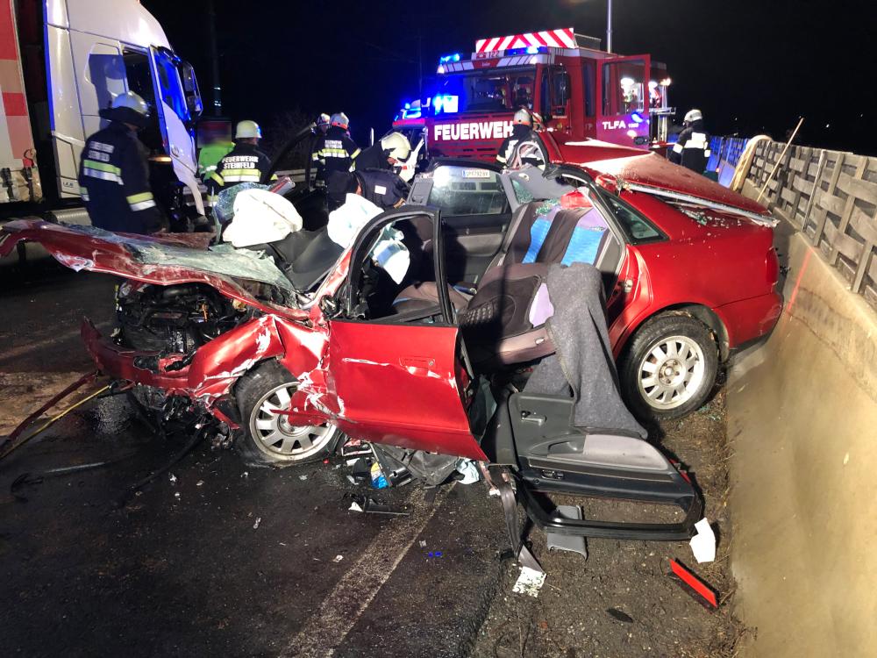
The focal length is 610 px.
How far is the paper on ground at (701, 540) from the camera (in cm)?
287.1
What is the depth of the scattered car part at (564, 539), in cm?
296.2
